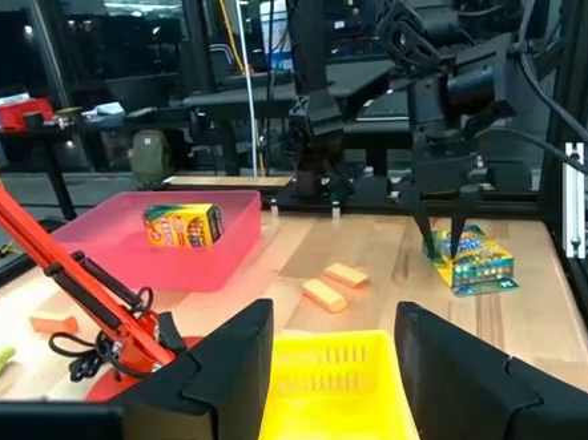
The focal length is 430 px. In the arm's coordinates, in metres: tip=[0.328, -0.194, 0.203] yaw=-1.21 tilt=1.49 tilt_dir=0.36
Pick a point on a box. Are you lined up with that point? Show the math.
Box: at (474, 259)
Where the gripper would land if lowered vertically: below the image
Error right in the image ~ 0.191 m
Error up in the image ~ 0.353 m
Image right, in the arm's axes = (cos(yaw), sin(yaw)) = (cos(-1.21), sin(-1.21)) = (0.353, -0.936)
Image up, in the arm's axes = (-sin(yaw), cos(yaw)) = (0.936, 0.353)
Move = error right * image right + error up * image up = 0.191 * (0.353, -0.936) + 0.353 * (0.936, 0.353) = (0.398, -0.054) m
New position = tip + move = (0.328, -0.194) + (0.398, -0.054) = (0.726, -0.248) m
Distance to move = sqrt(0.398**2 + (-0.054)**2) = 0.402 m
Lined up (within 0.02 m)? 0.402 >= 0.02, so no
